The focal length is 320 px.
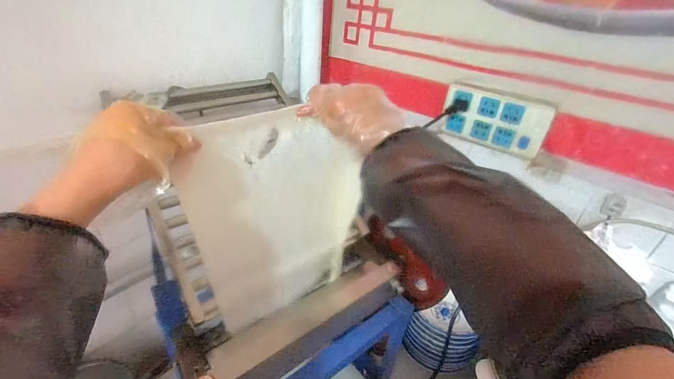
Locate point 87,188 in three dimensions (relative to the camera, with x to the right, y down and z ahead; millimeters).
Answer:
(-186, -1, 240)

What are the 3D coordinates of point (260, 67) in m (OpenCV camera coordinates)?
(-0.170, -0.273, 0.721)

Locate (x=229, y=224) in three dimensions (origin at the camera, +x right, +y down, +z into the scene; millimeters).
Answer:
(-140, 46, 423)

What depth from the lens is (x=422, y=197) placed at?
1.048 ft

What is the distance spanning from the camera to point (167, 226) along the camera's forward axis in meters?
0.452

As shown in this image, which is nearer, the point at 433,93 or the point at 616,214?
the point at 616,214

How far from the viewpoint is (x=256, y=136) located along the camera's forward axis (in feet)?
1.317

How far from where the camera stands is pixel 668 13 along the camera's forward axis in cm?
43.1

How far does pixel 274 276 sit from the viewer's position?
49.0 centimetres

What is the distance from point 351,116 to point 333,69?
0.484 metres

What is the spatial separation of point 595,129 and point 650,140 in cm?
6.9

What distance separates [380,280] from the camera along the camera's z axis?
56.0 centimetres

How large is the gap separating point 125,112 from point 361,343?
1.615 feet

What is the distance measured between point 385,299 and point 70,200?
0.477 meters

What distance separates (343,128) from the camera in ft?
1.240

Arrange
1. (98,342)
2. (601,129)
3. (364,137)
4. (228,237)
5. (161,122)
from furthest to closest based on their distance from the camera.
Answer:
(98,342) > (601,129) > (228,237) > (364,137) > (161,122)

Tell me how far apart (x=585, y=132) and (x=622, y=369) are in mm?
473

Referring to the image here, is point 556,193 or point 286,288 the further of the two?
point 556,193

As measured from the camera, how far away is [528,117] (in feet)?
1.829

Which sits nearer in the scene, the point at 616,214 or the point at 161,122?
the point at 161,122

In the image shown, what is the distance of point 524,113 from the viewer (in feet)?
1.836

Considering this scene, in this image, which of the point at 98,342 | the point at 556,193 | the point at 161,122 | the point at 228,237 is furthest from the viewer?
the point at 98,342

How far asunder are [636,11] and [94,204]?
27.01 inches
